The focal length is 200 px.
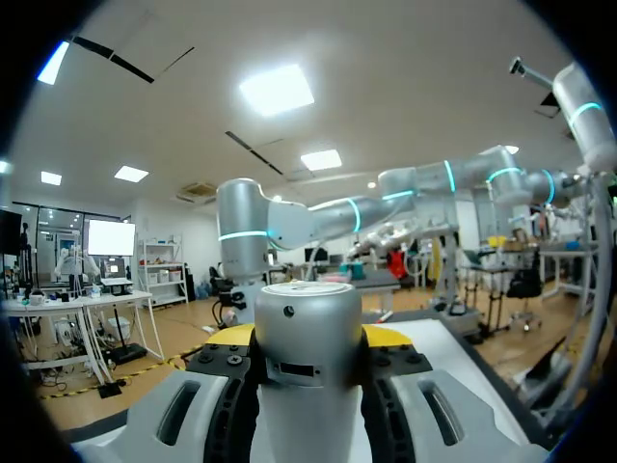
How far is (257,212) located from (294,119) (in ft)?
7.575

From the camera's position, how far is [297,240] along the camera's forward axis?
0.467 metres

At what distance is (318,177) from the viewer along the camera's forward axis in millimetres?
4111

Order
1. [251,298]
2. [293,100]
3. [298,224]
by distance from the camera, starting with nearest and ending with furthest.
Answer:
1. [251,298]
2. [298,224]
3. [293,100]

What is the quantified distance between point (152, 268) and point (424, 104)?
584.0 cm

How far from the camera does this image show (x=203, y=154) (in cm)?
261.6

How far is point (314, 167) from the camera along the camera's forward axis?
3.607 meters

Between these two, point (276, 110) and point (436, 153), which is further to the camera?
point (436, 153)

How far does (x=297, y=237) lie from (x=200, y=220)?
18.442 ft

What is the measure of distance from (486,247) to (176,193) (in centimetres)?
738.9

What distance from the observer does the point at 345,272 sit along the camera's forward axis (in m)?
2.020

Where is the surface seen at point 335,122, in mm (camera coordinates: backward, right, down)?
(-2332, 292, -1494)

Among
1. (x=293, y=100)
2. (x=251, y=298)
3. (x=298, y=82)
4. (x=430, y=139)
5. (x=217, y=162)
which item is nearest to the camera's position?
(x=251, y=298)

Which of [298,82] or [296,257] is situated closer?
[298,82]

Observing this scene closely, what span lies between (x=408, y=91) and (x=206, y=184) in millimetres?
3914

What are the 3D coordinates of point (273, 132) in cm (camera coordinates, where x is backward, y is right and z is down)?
(-242.8, -53.2, -141.1)

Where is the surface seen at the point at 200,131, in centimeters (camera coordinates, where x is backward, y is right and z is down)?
(-206.1, -144.8, -136.8)

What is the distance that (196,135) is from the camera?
2.110m

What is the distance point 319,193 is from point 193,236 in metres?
3.561

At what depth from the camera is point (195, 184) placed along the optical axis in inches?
142.49

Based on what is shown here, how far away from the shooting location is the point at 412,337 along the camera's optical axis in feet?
1.710

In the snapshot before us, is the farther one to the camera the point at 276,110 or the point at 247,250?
the point at 276,110

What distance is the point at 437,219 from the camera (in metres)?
1.954
